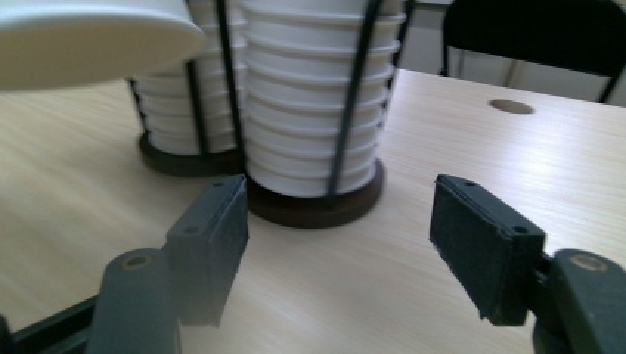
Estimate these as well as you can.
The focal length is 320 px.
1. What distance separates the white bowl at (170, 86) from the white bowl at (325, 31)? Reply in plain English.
The vector from the white bowl at (170, 86) to the white bowl at (325, 31) has a length of 11.7 centimeters.
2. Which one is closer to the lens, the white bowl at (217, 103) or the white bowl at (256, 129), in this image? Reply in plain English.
Comparing the white bowl at (217, 103) and the white bowl at (256, 129), the smaller distance from the camera belongs to the white bowl at (256, 129).
